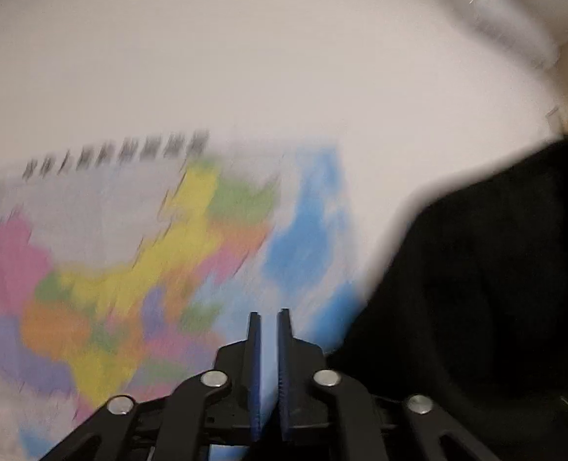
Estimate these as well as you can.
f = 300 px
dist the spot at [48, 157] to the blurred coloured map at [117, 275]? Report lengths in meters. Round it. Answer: 0.30m
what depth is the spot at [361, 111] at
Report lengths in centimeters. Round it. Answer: 65cm
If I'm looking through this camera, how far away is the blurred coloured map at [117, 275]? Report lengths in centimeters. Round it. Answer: 46cm
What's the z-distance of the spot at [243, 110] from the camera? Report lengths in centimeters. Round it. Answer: 59cm
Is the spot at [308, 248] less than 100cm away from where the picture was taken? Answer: yes
